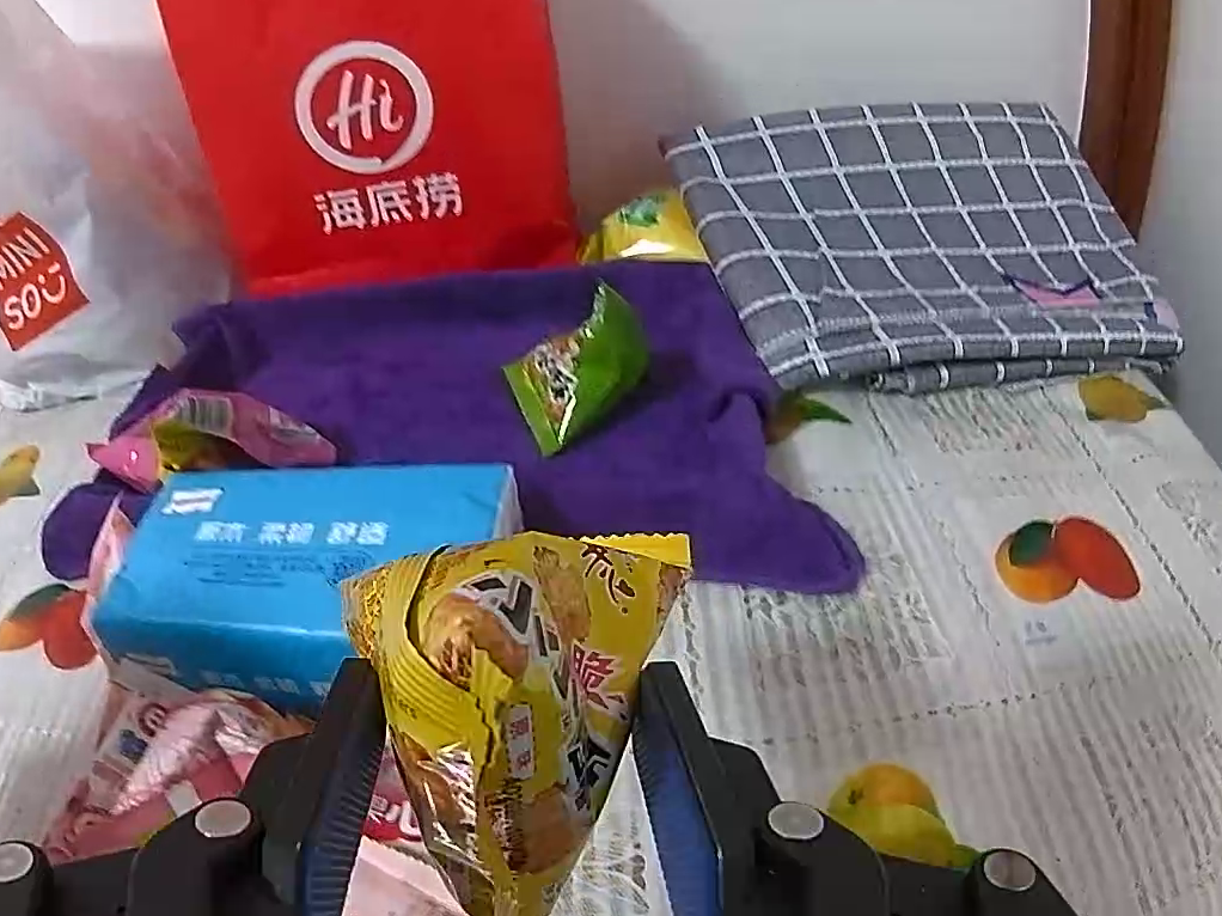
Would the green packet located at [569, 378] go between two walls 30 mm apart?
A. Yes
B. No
B
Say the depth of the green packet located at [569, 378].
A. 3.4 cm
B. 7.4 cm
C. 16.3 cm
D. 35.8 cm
D
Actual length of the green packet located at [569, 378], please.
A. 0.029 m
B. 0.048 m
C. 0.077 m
C
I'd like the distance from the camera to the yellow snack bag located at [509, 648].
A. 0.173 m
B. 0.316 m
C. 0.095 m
C
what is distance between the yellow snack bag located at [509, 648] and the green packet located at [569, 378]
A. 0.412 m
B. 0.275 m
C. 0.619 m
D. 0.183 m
B
